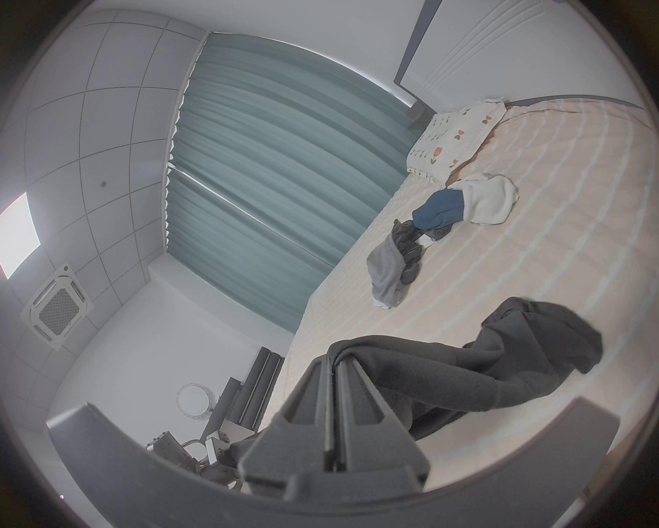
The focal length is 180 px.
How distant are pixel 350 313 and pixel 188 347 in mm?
2863

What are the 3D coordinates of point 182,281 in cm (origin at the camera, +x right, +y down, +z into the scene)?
(-244.0, 28.3, 244.2)

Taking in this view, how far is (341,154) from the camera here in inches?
54.52

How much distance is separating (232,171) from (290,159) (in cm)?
67.2

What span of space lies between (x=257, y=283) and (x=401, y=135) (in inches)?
96.13

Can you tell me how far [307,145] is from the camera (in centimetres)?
138.3

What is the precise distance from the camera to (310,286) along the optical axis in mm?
2281

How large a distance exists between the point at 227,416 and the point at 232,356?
95.3 centimetres

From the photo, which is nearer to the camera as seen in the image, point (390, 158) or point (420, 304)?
point (420, 304)

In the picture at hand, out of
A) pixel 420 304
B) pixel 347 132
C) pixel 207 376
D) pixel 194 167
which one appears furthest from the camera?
pixel 207 376

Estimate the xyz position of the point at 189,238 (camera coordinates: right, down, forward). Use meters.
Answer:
(-2.111, -0.396, 2.244)

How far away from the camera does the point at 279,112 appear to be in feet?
4.08

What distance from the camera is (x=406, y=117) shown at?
1121mm

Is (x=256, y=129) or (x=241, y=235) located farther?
(x=241, y=235)

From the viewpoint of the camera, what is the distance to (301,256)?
6.709ft

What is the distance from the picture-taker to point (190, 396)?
175.2cm

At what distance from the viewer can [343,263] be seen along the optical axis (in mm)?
1446

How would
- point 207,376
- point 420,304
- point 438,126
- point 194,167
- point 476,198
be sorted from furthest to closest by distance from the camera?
point 207,376
point 194,167
point 438,126
point 420,304
point 476,198

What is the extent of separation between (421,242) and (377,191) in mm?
1130

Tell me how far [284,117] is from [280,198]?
0.77 metres

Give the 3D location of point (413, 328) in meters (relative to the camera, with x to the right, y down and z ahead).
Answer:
(0.212, 0.161, 0.406)

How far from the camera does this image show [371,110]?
1.15m

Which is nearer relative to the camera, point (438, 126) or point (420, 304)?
point (420, 304)
